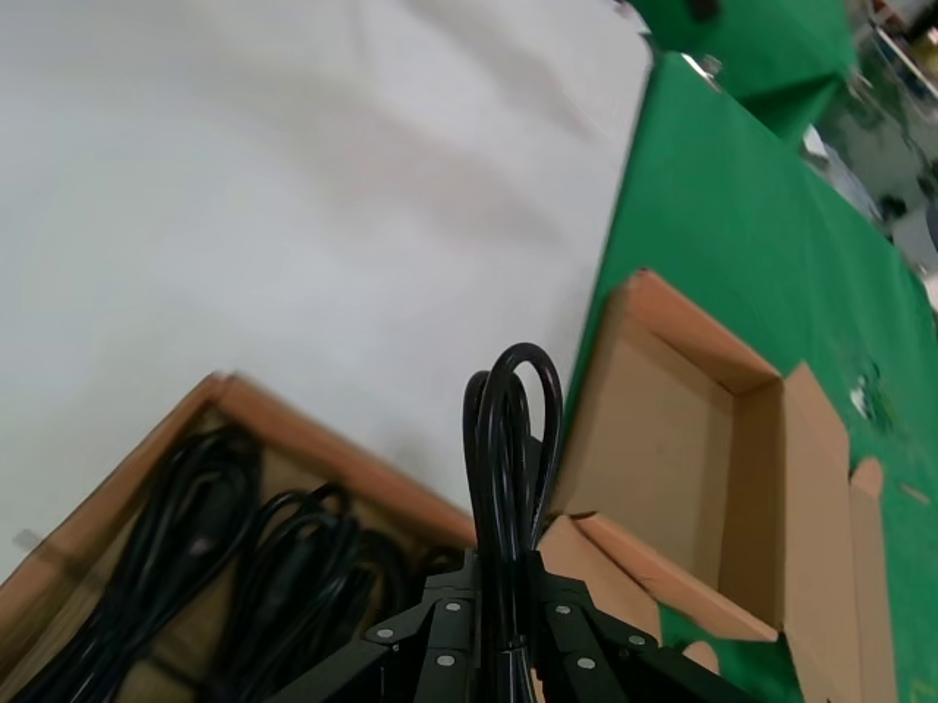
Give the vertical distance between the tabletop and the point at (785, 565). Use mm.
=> Its height is 45 mm.
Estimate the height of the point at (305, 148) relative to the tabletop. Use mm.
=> It's 0 mm up.
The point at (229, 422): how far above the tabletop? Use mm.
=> It's 16 mm up.
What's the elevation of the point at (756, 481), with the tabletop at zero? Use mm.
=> Its height is 21 mm.
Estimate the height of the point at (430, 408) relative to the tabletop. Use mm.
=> Its height is 0 mm.
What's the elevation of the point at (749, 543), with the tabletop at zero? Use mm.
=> It's 17 mm up.
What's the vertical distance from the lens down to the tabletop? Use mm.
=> The camera is at 322 mm.
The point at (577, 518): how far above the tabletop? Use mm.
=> Its height is 37 mm.
